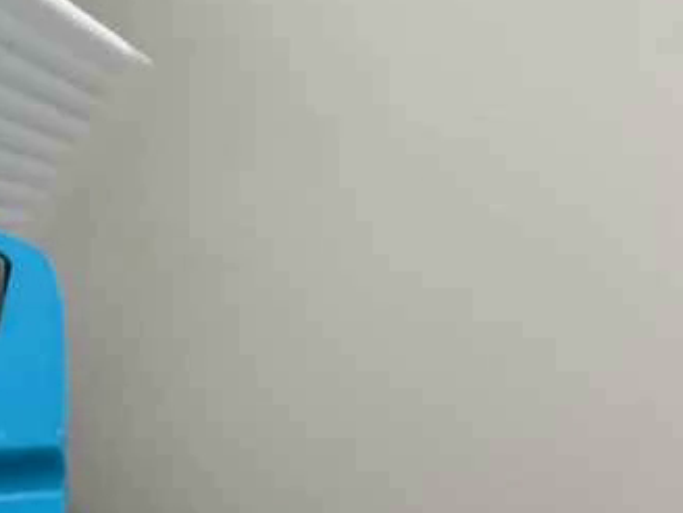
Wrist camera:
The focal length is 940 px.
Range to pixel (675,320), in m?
0.786m
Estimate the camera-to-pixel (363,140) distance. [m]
0.846m
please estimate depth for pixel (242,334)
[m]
0.852m
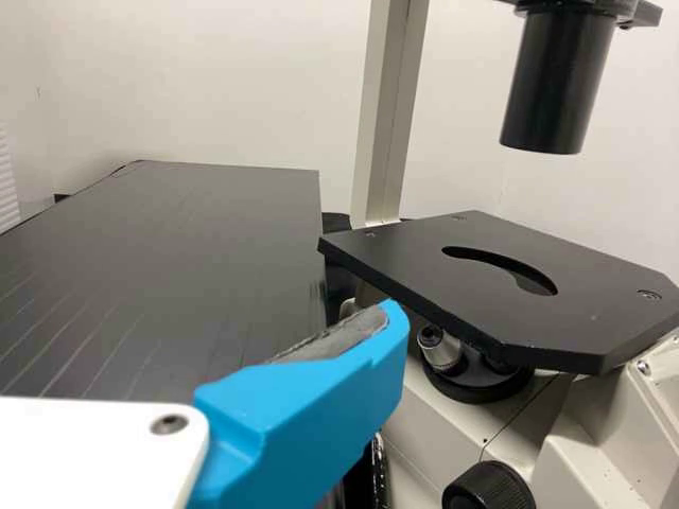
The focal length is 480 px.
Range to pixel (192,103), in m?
0.992m
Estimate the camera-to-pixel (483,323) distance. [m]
0.245m
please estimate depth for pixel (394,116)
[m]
0.396m
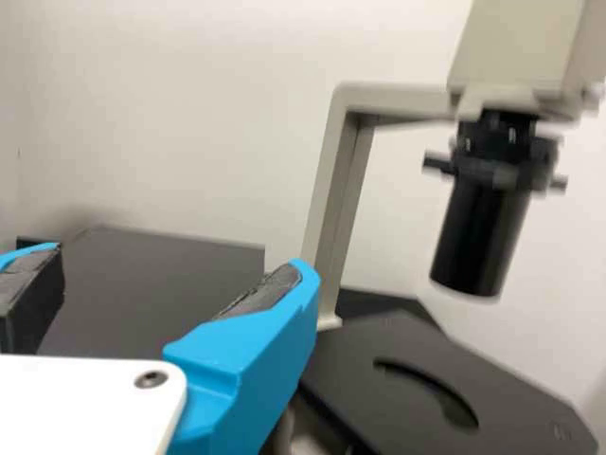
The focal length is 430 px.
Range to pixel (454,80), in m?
0.266m
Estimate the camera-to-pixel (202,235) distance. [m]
1.035m
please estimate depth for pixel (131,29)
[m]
0.932m
